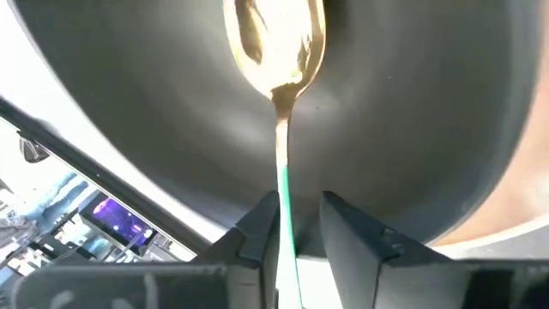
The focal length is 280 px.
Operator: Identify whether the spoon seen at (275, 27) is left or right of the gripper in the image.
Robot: Left
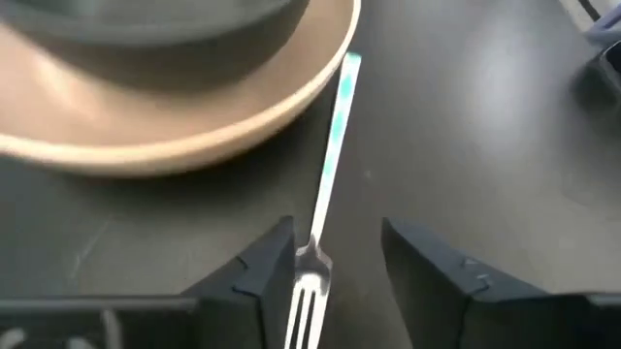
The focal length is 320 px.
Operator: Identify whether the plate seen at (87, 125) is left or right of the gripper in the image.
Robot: Left
